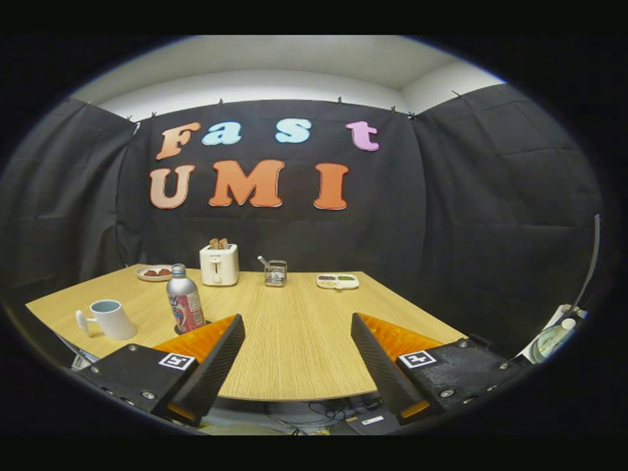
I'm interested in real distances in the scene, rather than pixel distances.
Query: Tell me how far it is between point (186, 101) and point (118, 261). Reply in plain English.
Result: About 1140 mm, straight-line.
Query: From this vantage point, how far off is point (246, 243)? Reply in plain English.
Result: Maybe 955 mm.
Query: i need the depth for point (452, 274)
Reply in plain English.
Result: That's 827 mm.
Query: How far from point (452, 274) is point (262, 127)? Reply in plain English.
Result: I get 1195 mm.
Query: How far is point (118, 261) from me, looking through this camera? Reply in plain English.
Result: 778 mm.
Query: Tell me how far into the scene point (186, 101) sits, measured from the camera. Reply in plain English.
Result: Roughly 858 mm from the viewpoint.
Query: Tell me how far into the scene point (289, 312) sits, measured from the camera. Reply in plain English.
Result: Approximately 545 mm.
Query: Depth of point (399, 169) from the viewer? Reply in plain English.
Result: The camera is 967 mm from point (399, 169).
